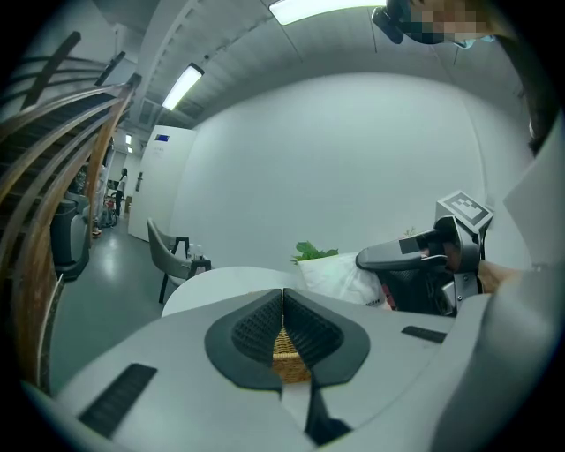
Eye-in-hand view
1. Camera distance of the point @ x=334, y=274? Use m. Answer in JSON.
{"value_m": 0.165}
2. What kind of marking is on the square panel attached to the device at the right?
It has a blocky black-and-white pattern, like a fiducial marker.
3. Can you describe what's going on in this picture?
A wide fisheye view shows a dark gripper above a woven basket on a white table, with another gripper device near a white bag-like object at the right and a grey chair and corridor in the background.
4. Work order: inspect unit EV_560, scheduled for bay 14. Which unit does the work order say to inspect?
EV_560
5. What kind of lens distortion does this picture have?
Strong fisheye curvature with dark corners
